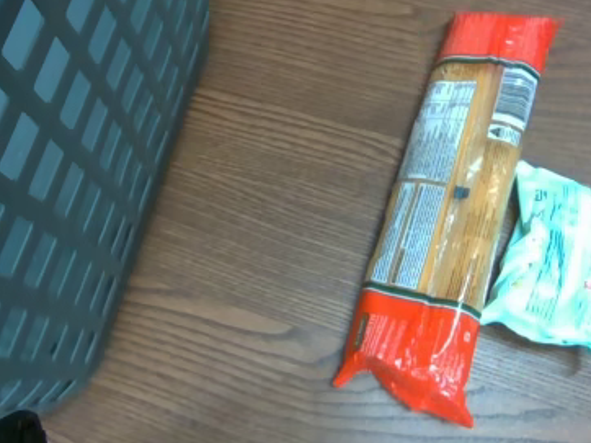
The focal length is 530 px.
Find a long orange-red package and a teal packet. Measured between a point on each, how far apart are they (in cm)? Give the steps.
Long orange-red package: at (417, 319), depth ≈ 32.9 cm
Teal packet: at (551, 301), depth ≈ 33.4 cm
Offset in the image plane ≈ 8.6 cm
Depth offset = 33.4 - 32.9 = 0.5 cm
Total distance = √(offset in the image plane² + depth offset²) = √(8.6² + 0.5²) = 8.6 cm
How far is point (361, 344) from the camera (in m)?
0.336
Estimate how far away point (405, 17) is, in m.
0.436
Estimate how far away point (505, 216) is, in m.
0.382
